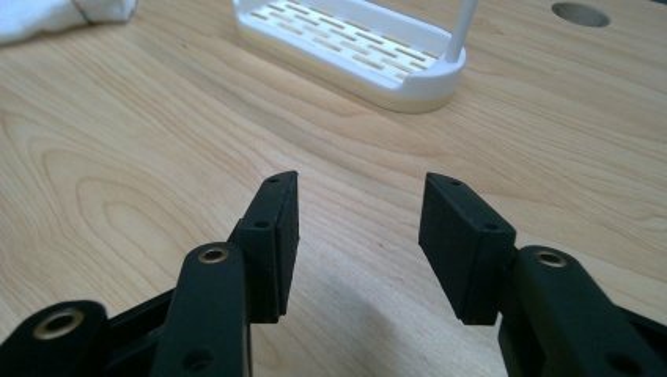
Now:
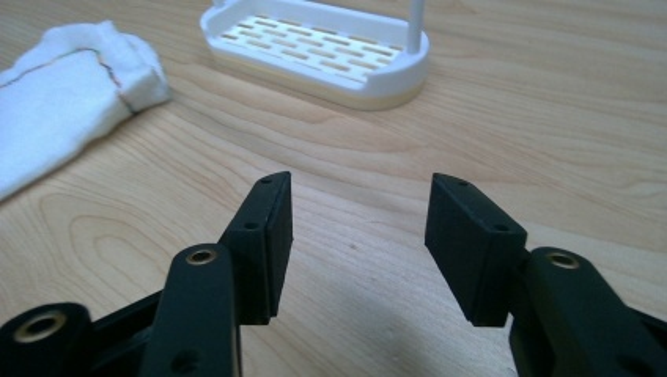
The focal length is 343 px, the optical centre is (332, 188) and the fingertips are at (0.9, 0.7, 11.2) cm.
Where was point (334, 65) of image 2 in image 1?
[367, 61]
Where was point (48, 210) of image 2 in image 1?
[51, 167]
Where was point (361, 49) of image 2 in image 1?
[394, 50]
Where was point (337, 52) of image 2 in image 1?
[370, 49]
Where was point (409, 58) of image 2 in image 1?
[447, 67]
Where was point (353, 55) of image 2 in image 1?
[386, 55]
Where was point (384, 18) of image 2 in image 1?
[421, 23]
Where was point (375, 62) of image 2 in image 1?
[408, 65]
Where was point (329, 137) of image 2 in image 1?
[358, 132]
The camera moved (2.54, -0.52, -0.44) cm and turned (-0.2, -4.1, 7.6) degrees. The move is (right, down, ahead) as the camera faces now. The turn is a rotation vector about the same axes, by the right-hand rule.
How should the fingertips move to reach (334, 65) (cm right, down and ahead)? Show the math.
Match in image 1: (367, 61)
Lens distortion: small
With the camera's turn undone = (367, 61) rotated by (0.2, 4.1, -7.6) degrees = (375, 53)
Shift in x = 375 − 334 = 41 px
Pixels from centre = 375 − 332 = 43 px
Depth = (focal length × move right − pixels from centre × move ahead) ÷ shift = (343 × 2.54 − 43 × (-0.44)) ÷ 41 = (871.22 − (-18.92)) ÷ 41 = 890.14 ÷ 41 = 21.7 cm
Right of the camera = (x − centre x) × depth ÷ focal length = (334 − 332) × 21.7 ÷ 343 = 0.1 cm
Down from the camera = (y − centre y) × depth ÷ focal length = (65 − 188) × 21.7 ÷ 343 = -7.8 cm
From the fingertips = (right, down, depth) − fingertips = (0.1, -7.8, 21.7) − (0.9, 0.7, 11.2) = (-0.8, -8.5, 10.5) cm
Is that point where the fingertips would close? no
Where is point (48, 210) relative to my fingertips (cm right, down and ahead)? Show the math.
Match in image 1: (51, 167)
Lens distortion: small
With the camera's turn undone = (51, 167) rotated by (0.2, 4.1, -7.6) degrees = (89, 201)
Shift in x = 89 − 48 = 41 px
Pixels from centre = 89 − 332 = -243 px
Depth = (focal length × move right − pixels from centre × move ahead) ÷ shift = (343 × 2.54 − (-243) × (-0.44)) ÷ 41 = (871.22 − 106.92) ÷ 41 = 764.3 ÷ 41 = 18.6 cm
Right of the camera ≈ -15.6 cm
Down from the camera ≈ 1.2 cm
From the fingertips = (right, down, depth) − fingertips = (-15.6, 1.2, 18.6) − (0.9, 0.7, 11.2) = (-16.5, 0.5, 7.4) cm
Is that point where the fingertips would close? no
